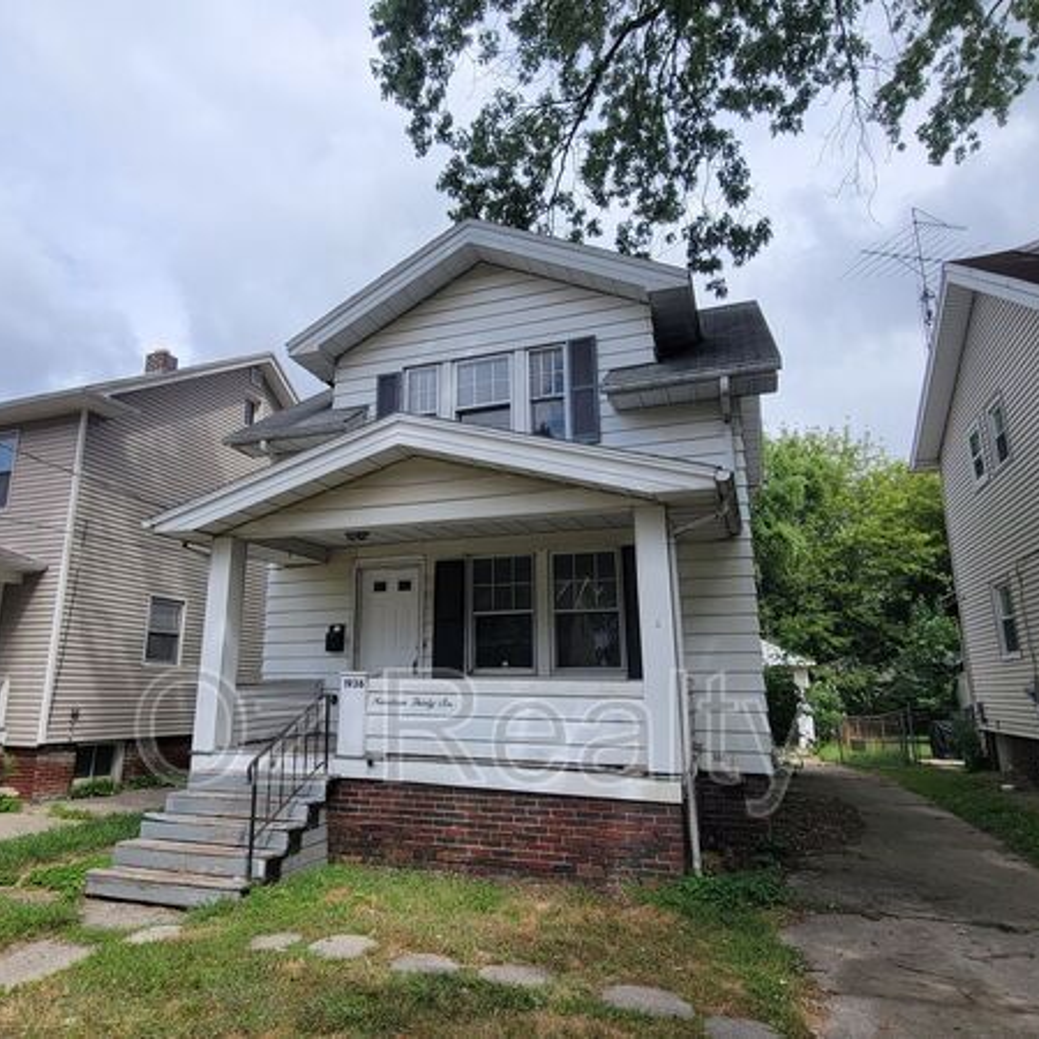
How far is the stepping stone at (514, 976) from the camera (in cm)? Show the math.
Edge pixels: (479, 971), (550, 980)
True size ≈ 40.7 cm
Size in the image = √((550 - 479)² + (980 - 971)²) = 72 px
Focal length ≈ 770 px
Depth = focal length · true size / size in the image = 770 · 40.7 / 72 = 435.3 cm
